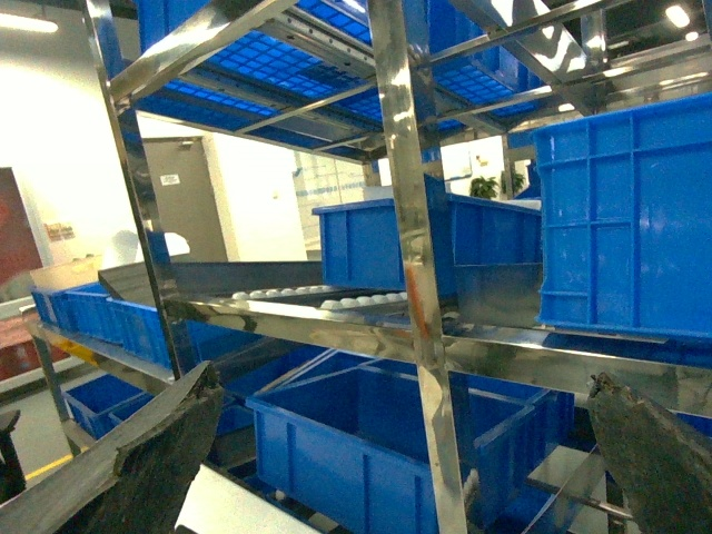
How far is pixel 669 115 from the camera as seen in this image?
0.31 metres

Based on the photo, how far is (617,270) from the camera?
34.1 centimetres

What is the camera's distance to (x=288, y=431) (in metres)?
0.81

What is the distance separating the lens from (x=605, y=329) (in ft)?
1.11

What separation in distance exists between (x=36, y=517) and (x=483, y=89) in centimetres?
100.1

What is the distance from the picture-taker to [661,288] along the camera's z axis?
0.32 meters

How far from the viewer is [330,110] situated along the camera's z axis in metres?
1.02

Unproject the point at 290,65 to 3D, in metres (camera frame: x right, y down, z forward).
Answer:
(-0.136, -0.392, 0.821)

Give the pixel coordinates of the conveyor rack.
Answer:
(415,278)

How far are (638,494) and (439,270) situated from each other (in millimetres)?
340

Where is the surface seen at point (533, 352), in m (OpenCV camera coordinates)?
(0.142, 0.064, 0.371)

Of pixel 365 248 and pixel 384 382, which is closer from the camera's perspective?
pixel 365 248

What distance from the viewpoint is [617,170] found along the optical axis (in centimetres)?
33.6

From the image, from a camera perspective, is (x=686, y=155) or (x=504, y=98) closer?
(x=686, y=155)

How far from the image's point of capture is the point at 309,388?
38.47 inches

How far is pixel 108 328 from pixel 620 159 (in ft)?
4.08

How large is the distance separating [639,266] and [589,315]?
0.168 ft

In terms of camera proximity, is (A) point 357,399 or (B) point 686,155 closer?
(B) point 686,155
